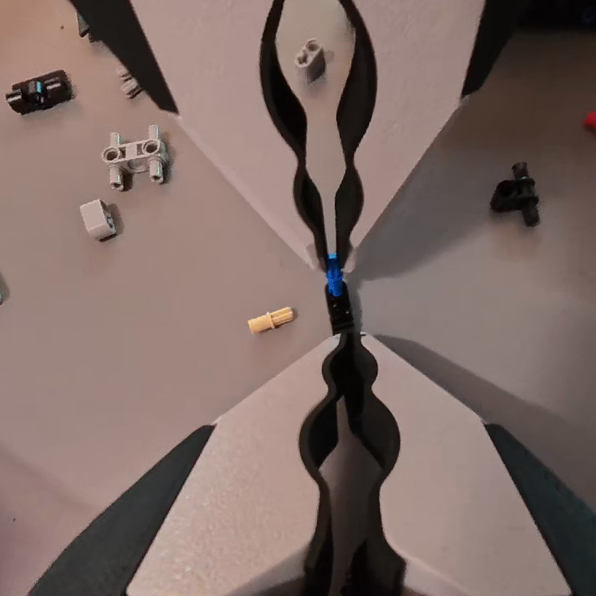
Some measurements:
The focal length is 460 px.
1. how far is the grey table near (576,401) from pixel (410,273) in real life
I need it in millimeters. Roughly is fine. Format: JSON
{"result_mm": 71}
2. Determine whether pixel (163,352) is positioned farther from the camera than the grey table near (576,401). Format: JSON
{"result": true}
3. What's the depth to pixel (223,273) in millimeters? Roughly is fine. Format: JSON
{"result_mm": 182}
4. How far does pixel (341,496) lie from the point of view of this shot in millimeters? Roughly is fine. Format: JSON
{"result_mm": 137}
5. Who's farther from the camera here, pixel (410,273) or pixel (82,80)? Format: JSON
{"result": "pixel (82,80)"}
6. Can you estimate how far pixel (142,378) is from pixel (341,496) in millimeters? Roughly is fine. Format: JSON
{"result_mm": 82}
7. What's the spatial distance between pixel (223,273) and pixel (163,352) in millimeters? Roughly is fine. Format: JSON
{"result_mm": 37}
